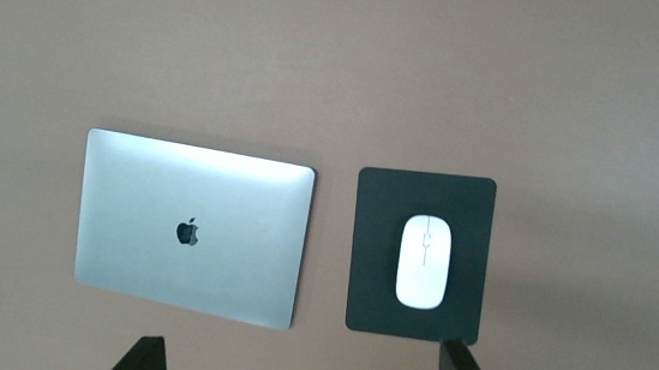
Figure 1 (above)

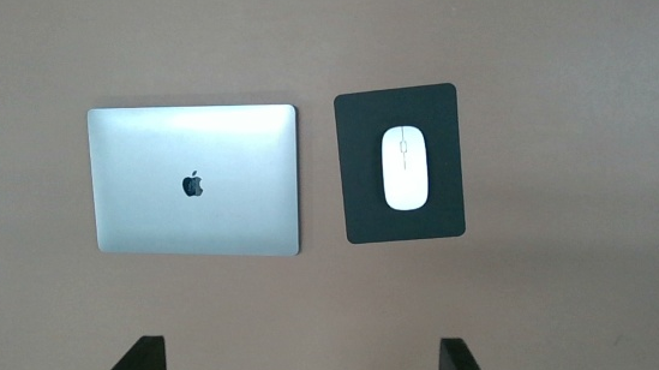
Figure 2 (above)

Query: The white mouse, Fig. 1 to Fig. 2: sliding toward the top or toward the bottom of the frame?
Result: toward the top
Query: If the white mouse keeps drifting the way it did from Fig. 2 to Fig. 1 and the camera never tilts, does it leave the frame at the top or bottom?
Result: bottom
